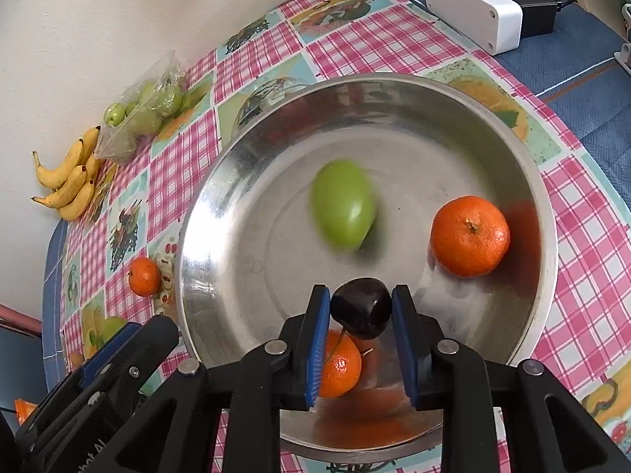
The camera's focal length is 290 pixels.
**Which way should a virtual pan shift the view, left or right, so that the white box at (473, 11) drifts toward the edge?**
left

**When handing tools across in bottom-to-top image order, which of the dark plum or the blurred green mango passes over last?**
the blurred green mango

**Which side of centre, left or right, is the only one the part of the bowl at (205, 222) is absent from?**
right

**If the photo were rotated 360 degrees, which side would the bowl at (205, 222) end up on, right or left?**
left

